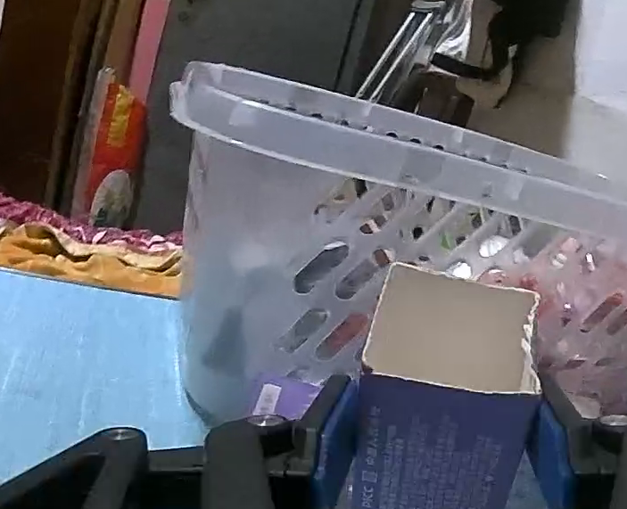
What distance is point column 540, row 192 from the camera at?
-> 0.2 m.
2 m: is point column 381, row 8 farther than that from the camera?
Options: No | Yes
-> Yes
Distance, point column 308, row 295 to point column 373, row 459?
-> 0.1 m.
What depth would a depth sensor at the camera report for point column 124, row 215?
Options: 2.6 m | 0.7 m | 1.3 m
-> 2.6 m
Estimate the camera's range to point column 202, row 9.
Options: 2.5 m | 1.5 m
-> 2.5 m
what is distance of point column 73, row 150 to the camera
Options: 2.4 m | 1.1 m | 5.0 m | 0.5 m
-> 2.4 m
